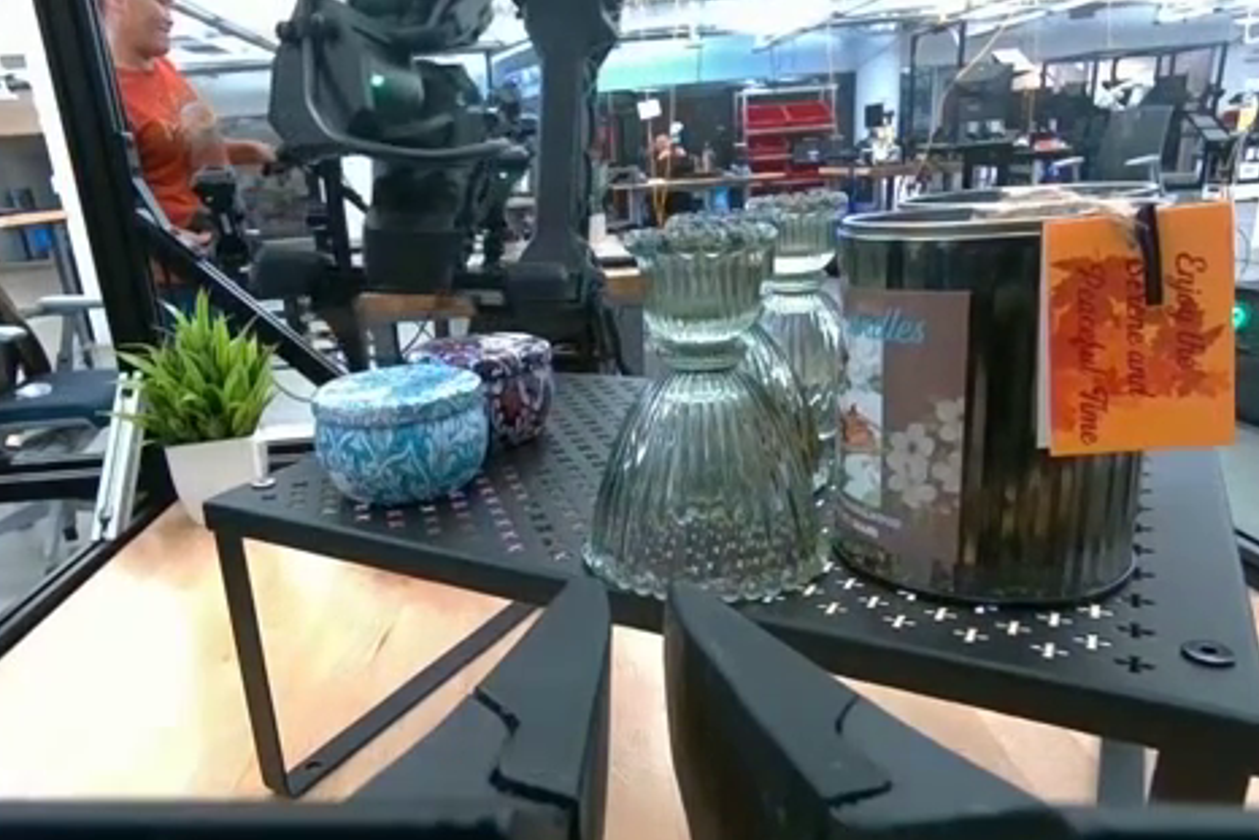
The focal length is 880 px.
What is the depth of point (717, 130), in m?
3.592
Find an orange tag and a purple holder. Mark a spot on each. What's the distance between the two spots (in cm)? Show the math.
Orange tag: pixel (1138, 382), depth ≈ 18.2 cm
Purple holder: pixel (506, 357), depth ≈ 34.2 cm
Gap in the image plane ≈ 14.6 cm
Depth gap = 34.2 − 18.2 = 16.0 cm
Distance = √(gap in the image plane² + depth gap²) = √(14.6² + 16.0²) = 21.7 cm
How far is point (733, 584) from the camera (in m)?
0.229
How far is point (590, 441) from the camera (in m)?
0.350
